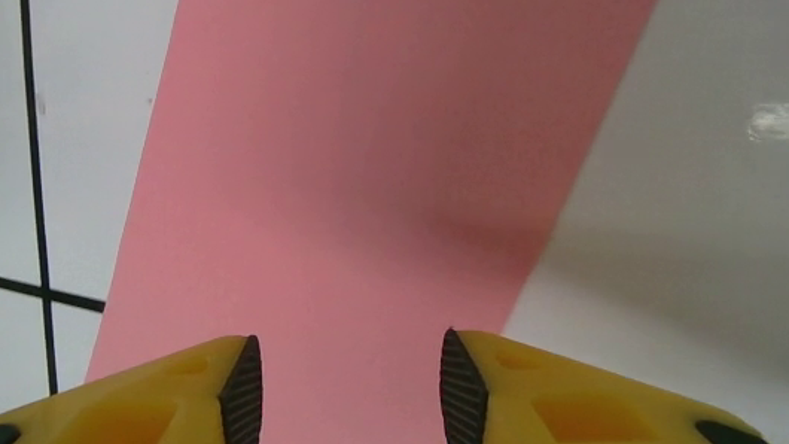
Input: Give the vertical distance between the gripper's pointing direction and the paper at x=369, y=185 in the hand-mounted camera view. Report lengths in cm. A rough figure will do.
Output: Looks like 1cm up.
Input: Measured only along the gripper's pointing direction, how far away from the fingertips is the paper in cm? A rough figure will do.
Output: Still 4cm.
